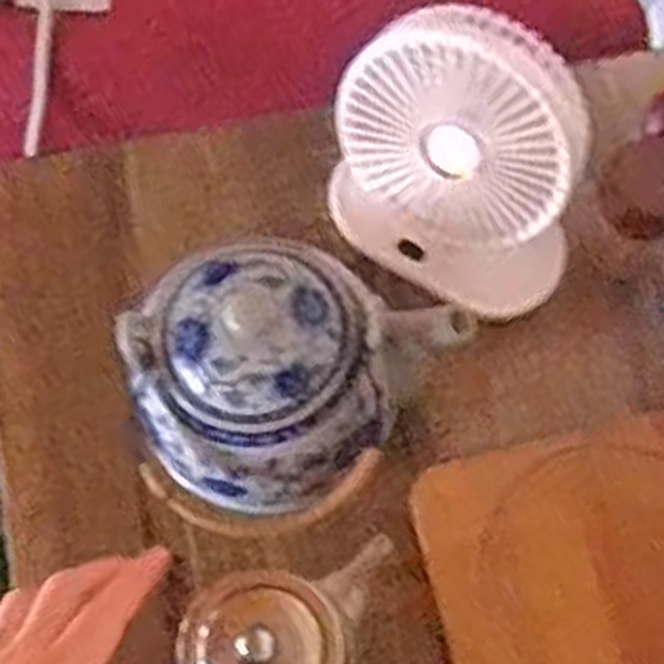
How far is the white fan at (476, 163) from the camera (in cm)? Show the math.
Edges: (476, 6), (477, 319)
Physical size ~ 16.6 cm
Apparent size = sqrt((477 - 476)**2 + (319 - 6)**2) = 313 px
Focal length ~ 1130 px
Distance = focal length * physical size / apparent size = 1130 * 16.6 / 313 = 59.9 cm
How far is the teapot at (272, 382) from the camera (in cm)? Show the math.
Edges: (344, 264), (170, 486)
Physical size ~ 14.8 cm
Apparent size = sqrt((344 - 170)**2 + (486 - 264)**2) = 282 px
Distance = focal length * physical size / apparent size = 1130 * 14.8 / 282 = 59.3 cm
